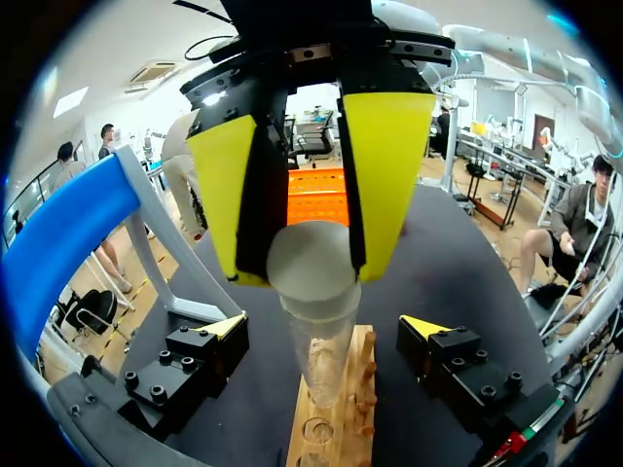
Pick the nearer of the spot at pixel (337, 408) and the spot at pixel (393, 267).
the spot at pixel (337, 408)
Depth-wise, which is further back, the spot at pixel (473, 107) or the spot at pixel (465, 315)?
the spot at pixel (473, 107)
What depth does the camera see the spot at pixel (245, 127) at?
about 66 mm
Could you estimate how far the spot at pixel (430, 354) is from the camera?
about 62 mm
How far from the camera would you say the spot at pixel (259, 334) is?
about 257 mm
